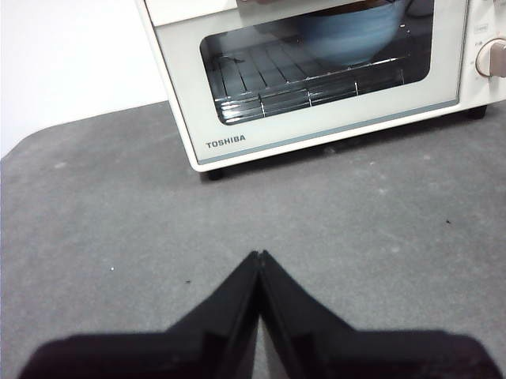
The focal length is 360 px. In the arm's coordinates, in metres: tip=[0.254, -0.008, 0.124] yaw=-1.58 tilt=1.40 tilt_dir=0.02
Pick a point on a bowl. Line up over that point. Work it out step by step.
Bowl: at (347, 31)
Where the gripper would land: below the picture
Offset right in the picture ≈ 0.092 m
Offset up in the picture ≈ 0.266 m
Picture right, in the arm's axes = (cos(yaw), sin(yaw)) = (cos(-1.58), sin(-1.58)) = (-0.009, -1.000)
Picture up, in the arm's axes = (-sin(yaw), cos(yaw)) = (1.000, -0.009)
Move = offset right * picture right + offset up * picture up = 0.092 * (-0.009, -1.000) + 0.266 * (1.000, -0.009) = (0.265, -0.094) m
New position = tip + move = (0.254, -0.008) + (0.265, -0.094) = (0.519, -0.102) m
Length of the move = sqrt(0.265^2 + (-0.094)^2) = 0.281 m
Lined up before moving (within 0.02 m)? 0.281 >= 0.02, so no
